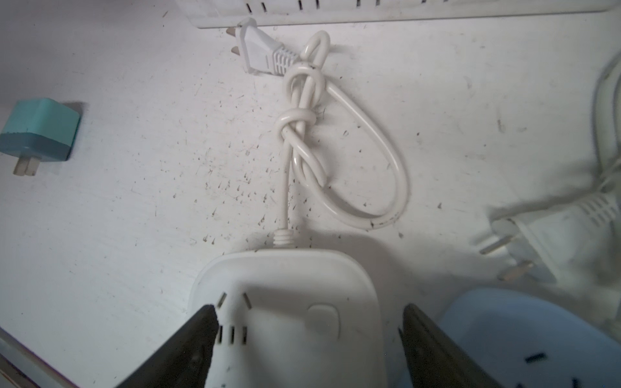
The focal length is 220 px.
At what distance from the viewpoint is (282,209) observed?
5.26 inches

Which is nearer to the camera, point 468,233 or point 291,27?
point 468,233

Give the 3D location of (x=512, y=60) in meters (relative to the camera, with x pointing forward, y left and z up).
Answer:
(0.135, -0.127, 0.076)

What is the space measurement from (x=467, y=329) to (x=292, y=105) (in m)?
0.144

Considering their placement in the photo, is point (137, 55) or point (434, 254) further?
point (137, 55)

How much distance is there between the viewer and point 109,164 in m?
0.184

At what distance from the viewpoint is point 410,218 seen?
0.127 meters

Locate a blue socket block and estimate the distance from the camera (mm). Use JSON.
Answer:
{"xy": [520, 336], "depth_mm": 83}

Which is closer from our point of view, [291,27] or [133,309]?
[133,309]

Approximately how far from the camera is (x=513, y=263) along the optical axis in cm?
11.2

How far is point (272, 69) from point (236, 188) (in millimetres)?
80

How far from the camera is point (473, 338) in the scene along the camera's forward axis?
87 millimetres

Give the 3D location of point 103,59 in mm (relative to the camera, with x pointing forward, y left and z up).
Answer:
(216, 206, 122)

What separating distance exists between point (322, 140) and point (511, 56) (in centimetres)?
12.7

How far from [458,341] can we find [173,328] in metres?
0.161

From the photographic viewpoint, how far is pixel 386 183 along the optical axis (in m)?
0.134

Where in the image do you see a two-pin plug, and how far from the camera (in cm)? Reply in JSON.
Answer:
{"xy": [258, 46], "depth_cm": 14.1}

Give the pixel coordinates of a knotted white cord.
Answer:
(302, 111)

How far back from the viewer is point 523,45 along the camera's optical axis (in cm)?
13.6

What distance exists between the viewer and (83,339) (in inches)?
6.02

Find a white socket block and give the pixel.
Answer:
(285, 302)
